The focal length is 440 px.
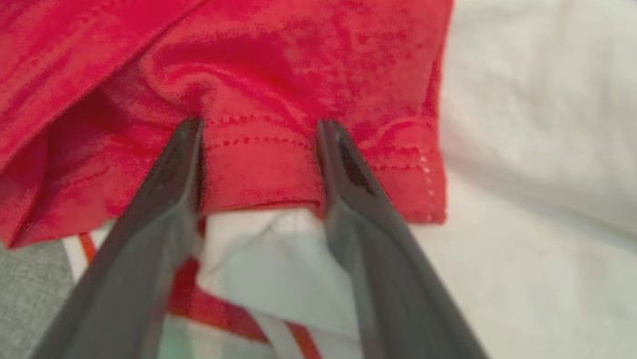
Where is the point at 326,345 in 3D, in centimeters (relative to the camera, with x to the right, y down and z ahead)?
(0.1, 3.3, 9.6)

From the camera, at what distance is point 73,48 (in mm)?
81

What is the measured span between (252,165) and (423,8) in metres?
0.046

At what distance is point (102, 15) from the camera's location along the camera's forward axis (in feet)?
0.267

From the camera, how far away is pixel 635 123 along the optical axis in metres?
0.088

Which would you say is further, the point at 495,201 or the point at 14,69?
the point at 495,201

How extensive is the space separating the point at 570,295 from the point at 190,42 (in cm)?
9.3

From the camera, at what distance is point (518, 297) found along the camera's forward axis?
10.1cm

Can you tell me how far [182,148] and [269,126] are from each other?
19mm

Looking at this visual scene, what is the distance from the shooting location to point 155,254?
0.235 feet

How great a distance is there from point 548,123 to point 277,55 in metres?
0.055

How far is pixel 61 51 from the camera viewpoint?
0.265 ft

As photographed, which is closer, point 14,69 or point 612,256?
point 14,69

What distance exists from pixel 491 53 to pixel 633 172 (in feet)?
0.109

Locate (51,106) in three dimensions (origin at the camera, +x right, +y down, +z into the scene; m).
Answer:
(-0.055, -0.014, 0.083)

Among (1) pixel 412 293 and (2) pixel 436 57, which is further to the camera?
(2) pixel 436 57

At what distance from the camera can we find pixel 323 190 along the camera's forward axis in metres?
0.090

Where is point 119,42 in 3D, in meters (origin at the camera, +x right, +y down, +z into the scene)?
(-0.040, -0.028, 0.082)

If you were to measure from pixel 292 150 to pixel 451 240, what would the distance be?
41 millimetres

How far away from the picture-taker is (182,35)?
85 millimetres

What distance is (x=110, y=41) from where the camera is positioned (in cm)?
8.2
